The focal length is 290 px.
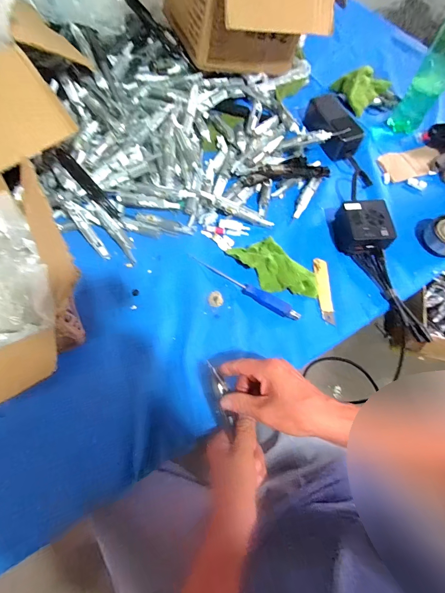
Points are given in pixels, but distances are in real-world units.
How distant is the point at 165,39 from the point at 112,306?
519 mm

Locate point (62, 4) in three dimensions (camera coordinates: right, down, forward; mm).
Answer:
(-300, -543, 546)

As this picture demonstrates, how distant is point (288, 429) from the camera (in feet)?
0.996

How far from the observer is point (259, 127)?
577 mm

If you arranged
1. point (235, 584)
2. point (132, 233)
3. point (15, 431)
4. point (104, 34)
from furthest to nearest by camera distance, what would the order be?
point (104, 34)
point (132, 233)
point (15, 431)
point (235, 584)

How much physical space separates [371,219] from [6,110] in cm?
55.0

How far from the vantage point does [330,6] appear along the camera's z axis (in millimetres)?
511

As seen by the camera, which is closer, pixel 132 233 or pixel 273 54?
pixel 132 233

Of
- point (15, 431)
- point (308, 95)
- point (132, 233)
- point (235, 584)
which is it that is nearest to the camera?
point (235, 584)

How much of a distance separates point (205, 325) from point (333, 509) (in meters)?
0.316

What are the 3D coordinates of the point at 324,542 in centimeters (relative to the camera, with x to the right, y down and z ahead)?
(13.9, 33.7, 40.1)

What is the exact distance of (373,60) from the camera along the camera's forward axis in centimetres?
71.1

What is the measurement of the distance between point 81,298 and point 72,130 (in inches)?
9.59

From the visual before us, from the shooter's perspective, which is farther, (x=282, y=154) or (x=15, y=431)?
(x=282, y=154)

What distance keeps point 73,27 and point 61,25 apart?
0.141 ft

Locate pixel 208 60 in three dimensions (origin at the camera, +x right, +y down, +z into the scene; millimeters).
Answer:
(-27, -438, 550)

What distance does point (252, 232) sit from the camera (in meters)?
0.504

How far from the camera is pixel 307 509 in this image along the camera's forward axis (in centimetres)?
42.0

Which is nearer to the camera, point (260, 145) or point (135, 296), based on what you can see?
point (135, 296)

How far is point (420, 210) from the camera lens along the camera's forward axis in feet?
1.819

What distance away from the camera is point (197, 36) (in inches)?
20.57

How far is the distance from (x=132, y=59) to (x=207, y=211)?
32.0cm

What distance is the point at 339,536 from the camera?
15.78 inches
